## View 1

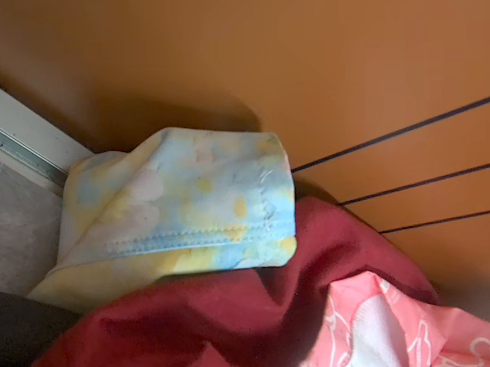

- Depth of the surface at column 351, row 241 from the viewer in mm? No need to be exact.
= 237
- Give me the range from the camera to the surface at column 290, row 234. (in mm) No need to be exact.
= 171
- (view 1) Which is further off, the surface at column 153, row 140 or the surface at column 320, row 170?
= surface at column 320, row 170
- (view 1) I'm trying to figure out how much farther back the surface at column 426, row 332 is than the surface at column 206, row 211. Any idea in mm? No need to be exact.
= 96
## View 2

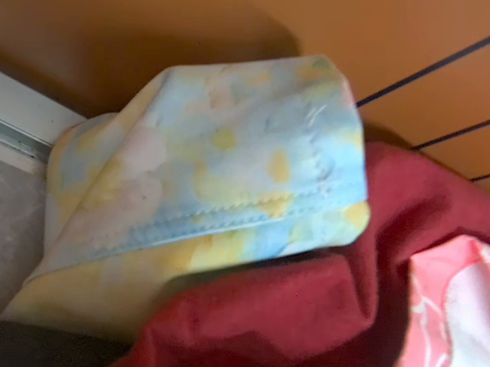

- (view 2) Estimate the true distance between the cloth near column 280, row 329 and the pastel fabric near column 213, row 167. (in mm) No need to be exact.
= 44
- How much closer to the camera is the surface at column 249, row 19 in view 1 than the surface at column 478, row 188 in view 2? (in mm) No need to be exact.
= 52
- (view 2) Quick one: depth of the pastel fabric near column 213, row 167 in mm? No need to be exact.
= 116
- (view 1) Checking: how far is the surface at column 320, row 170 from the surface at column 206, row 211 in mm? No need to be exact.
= 90
